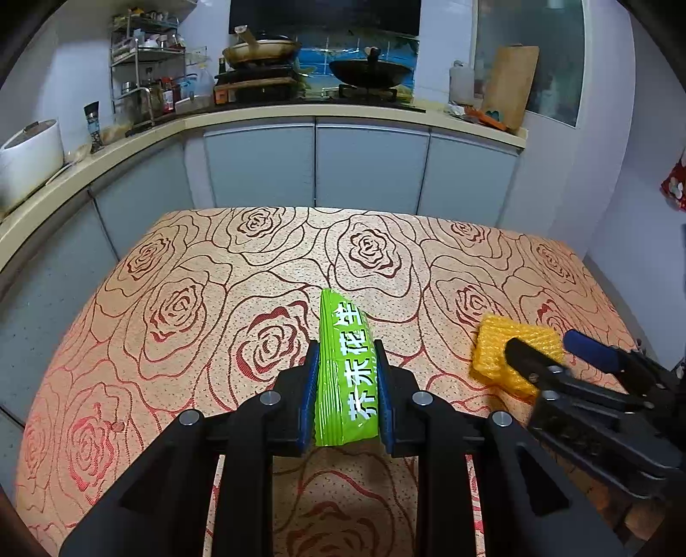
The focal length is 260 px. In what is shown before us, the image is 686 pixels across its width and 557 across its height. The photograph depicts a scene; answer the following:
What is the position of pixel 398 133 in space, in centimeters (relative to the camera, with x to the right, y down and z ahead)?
(17.2, -47.1, 71.4)

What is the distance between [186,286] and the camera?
0.709ft

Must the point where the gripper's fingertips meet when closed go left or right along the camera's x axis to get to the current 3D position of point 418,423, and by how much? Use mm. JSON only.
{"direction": "right", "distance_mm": 23}

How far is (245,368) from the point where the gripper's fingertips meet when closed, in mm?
75

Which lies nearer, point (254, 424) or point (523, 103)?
point (254, 424)

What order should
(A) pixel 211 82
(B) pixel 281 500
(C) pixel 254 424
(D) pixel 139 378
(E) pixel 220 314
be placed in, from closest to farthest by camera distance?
(C) pixel 254 424, (B) pixel 281 500, (D) pixel 139 378, (E) pixel 220 314, (A) pixel 211 82

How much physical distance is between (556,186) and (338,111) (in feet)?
2.40

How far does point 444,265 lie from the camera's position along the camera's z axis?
258 millimetres

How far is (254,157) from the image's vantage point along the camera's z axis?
73.5cm

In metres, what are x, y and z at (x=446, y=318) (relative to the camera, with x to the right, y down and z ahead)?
(0.084, 0.027, 0.202)

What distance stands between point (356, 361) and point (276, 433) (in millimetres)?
40

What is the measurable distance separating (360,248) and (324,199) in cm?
64.1

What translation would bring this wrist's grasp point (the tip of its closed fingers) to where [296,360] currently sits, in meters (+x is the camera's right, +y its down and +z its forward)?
(-0.031, 0.016, 0.039)

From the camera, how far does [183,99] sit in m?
0.73

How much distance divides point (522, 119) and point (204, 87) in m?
1.34

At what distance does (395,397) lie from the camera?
0.265ft

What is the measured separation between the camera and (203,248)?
261 mm

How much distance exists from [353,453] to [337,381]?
7.3 centimetres

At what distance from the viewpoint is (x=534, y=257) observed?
28.2cm

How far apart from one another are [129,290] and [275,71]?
0.84 metres

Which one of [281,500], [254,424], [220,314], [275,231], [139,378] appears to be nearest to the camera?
[254,424]

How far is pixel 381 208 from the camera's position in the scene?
89.3 centimetres

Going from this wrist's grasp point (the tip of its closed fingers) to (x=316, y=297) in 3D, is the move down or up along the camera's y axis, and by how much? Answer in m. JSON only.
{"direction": "up", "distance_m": 0.024}

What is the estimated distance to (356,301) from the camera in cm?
21.1

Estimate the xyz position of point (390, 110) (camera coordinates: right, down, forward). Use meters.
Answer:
(0.145, -0.529, 0.669)

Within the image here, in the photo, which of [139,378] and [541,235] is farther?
[541,235]

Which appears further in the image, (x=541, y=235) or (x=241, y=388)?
(x=541, y=235)
